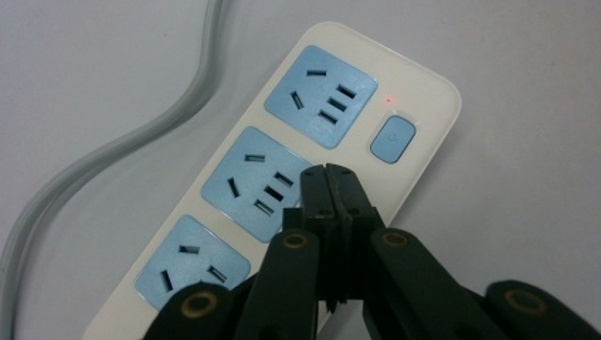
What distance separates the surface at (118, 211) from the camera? 15.5 centimetres.
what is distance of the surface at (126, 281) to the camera 11.7 centimetres.
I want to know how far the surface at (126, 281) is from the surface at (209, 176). 5.1 centimetres.
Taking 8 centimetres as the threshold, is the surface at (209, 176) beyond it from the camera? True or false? True.
